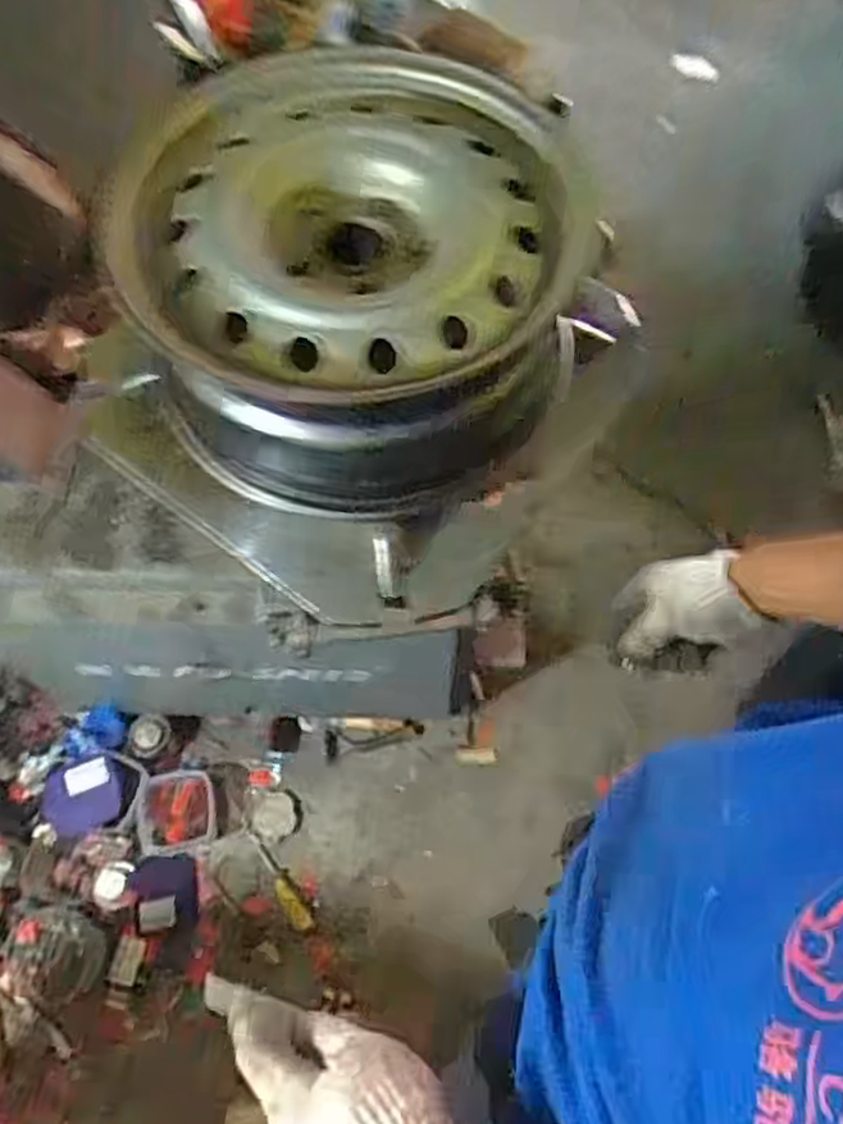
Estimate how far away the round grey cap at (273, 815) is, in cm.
142.9
